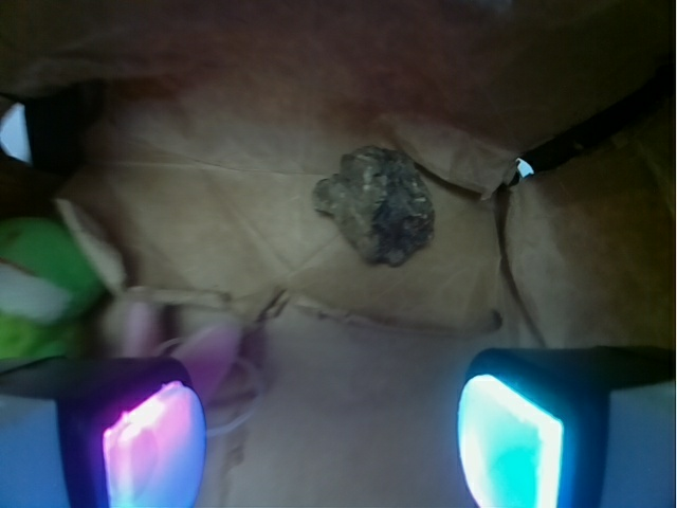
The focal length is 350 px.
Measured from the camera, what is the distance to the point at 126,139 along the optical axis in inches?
4.53

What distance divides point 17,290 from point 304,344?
3.11 inches

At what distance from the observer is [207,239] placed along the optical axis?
0.375 feet

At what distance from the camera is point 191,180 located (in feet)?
0.393

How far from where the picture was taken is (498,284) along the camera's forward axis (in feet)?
0.390

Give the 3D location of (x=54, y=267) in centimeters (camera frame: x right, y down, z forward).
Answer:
(-7.1, 0.2, 8.9)

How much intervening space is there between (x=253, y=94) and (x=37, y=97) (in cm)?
6.5

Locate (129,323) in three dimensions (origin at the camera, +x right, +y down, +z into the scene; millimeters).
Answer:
(-54, 18, 96)

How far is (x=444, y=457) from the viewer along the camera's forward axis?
104 millimetres

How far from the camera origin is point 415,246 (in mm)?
110

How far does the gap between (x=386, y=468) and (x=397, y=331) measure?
4.1 cm

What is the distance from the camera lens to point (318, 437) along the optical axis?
0.102 m

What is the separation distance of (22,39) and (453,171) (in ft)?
0.397

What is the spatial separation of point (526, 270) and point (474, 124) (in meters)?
0.053

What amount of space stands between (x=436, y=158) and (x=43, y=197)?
0.129 meters

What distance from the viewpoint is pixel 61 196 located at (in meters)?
0.108

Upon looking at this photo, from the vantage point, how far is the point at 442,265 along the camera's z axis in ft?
0.384

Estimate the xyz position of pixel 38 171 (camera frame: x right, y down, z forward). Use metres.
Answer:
(-0.091, -0.028, 0.105)
